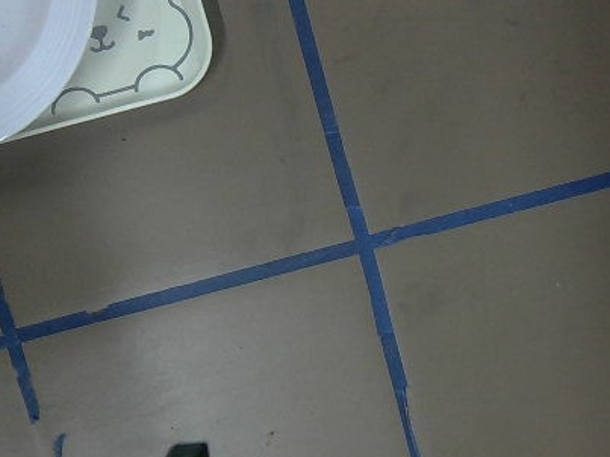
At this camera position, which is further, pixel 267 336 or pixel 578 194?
pixel 267 336

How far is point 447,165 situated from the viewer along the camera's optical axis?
449 mm

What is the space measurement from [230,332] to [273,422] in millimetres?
68

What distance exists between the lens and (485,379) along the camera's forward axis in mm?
467

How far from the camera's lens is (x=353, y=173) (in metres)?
0.46

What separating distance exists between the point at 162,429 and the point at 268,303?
11.2 centimetres

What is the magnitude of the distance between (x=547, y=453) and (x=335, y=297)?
179 millimetres

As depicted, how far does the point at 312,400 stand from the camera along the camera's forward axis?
1.572 ft

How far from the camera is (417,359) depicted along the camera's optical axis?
1.539 ft

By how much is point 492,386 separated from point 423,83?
0.21m

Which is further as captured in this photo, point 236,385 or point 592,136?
point 236,385

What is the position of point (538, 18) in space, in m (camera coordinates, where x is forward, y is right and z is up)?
(0.430, 0.147, 0.133)

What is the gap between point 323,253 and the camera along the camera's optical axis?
0.47 m

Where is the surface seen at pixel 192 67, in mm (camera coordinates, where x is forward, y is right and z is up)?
(453, -71, 103)

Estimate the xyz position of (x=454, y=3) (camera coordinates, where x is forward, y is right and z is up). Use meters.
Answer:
(0.434, 0.094, 0.142)

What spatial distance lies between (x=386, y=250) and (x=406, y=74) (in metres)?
0.12

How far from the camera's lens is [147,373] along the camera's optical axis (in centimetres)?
48.3

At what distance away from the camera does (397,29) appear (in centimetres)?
44.0

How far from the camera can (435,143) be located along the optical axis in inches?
17.62

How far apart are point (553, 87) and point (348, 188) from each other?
146 mm
